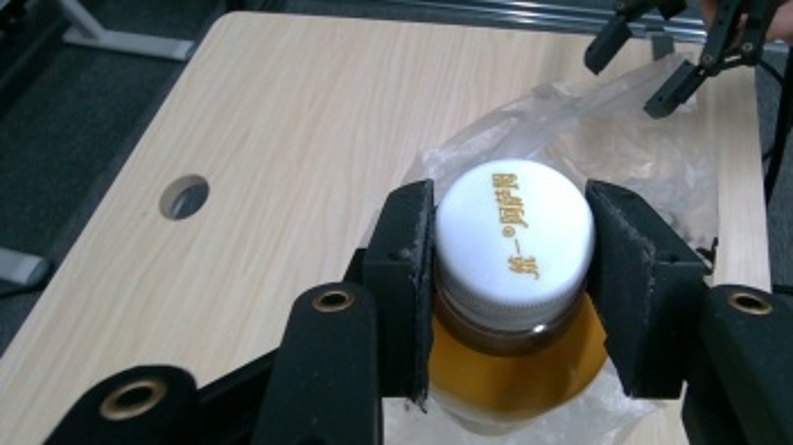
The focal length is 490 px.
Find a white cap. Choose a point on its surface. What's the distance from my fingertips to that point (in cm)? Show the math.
Where the fingertips would meet: pixel (509, 222), depth ≈ 11.4 cm
White cap: pixel (516, 222), depth ≈ 9.3 cm
Forward = object depth − fingertip depth = 9.3 − 11.4 = -2.1 cm
Right of the fingertips ≈ 0.0 cm
Down from the fingertips ≈ -0.1 cm
Distance = √(forward² + right² + down²) = √((-2.1)² + 0.0² + (-0.1)²) = 2.1 cm
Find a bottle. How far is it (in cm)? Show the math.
Pixel: (518, 355)
Edges: (518, 161), (518, 425)
Size in pixels = 425 − 161 = 264 px
Actual size ≈ 5.4 cm
Distance from the camera = focal length × actual size / size in pixels = 490 × 5.4 / 264 = 10.0 cm
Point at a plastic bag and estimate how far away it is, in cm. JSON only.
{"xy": [624, 147], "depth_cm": 43.5}
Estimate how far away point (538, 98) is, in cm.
42.7
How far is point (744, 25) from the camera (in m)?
0.304
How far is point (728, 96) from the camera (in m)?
0.455
